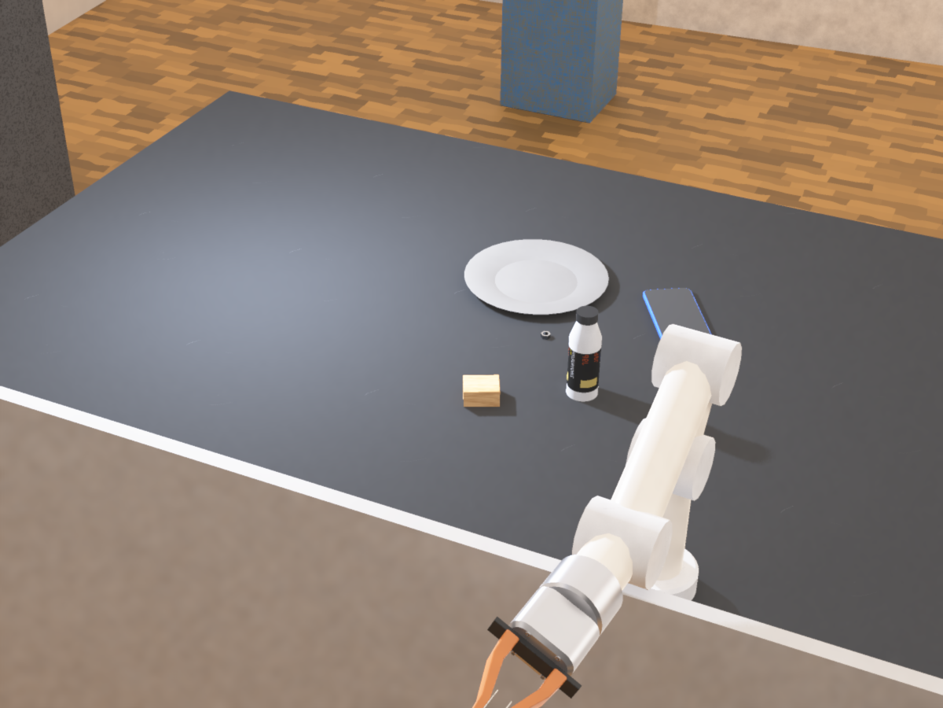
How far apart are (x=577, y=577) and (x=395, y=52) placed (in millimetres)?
4253

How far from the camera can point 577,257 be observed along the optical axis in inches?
89.46

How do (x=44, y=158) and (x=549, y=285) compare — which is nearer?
(x=549, y=285)

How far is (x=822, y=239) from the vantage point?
2.352 meters

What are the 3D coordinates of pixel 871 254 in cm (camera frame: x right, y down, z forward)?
(66.1, -16.4, 231.3)

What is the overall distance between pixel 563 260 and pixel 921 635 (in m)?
0.897

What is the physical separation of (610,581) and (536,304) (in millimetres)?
896

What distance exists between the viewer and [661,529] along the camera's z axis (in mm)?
1359

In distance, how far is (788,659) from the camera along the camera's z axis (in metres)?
1.354

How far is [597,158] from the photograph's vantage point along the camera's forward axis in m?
4.593

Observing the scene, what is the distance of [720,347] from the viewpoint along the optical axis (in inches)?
59.47

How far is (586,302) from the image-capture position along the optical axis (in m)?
2.156

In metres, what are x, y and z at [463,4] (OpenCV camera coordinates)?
(-0.034, -1.431, 5.740)

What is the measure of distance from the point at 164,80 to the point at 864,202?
2.495m

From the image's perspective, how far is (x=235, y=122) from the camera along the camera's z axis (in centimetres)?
270.7

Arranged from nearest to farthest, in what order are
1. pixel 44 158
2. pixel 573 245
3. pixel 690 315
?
pixel 690 315
pixel 573 245
pixel 44 158

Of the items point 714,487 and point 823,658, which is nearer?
point 823,658
